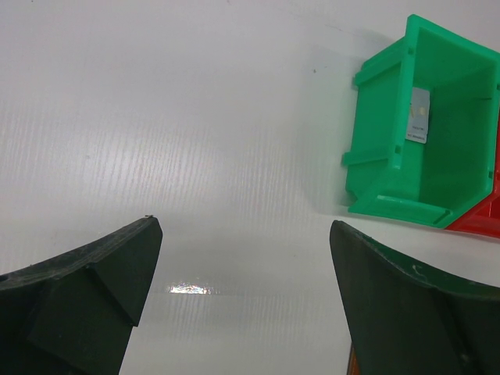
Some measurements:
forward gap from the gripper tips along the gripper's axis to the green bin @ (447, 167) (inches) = 5.5
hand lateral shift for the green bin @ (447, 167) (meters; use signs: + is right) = 0.207
